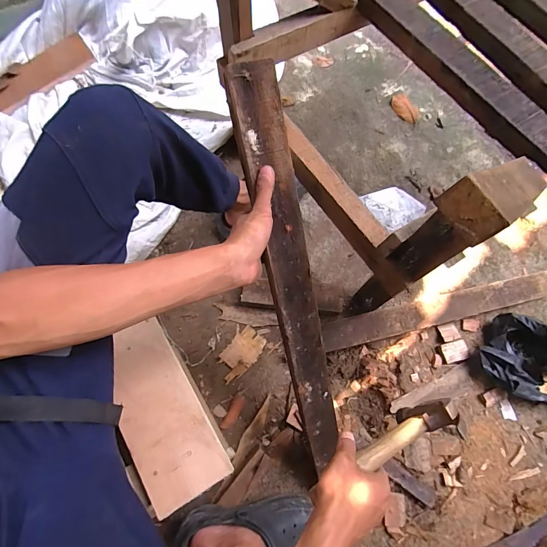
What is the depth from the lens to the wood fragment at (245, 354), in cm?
76.5
